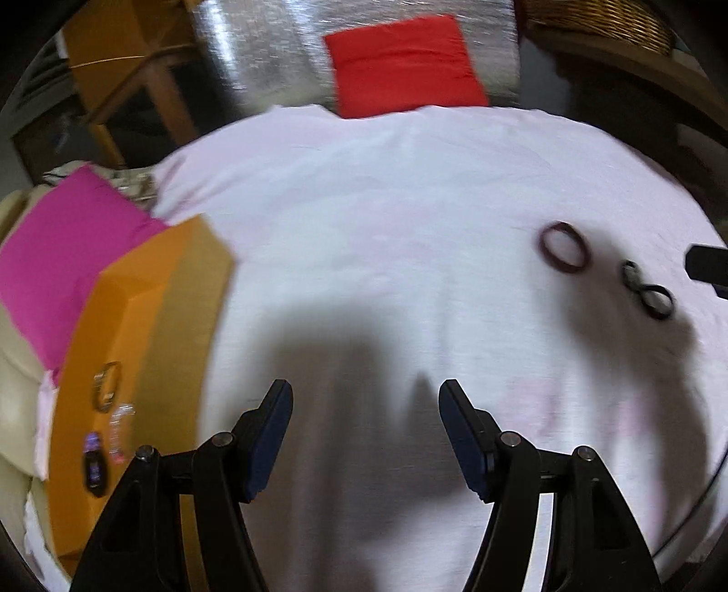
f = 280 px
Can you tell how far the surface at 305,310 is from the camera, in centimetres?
20.0cm
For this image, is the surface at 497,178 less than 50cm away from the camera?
Yes
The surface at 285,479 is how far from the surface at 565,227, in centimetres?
27.4cm
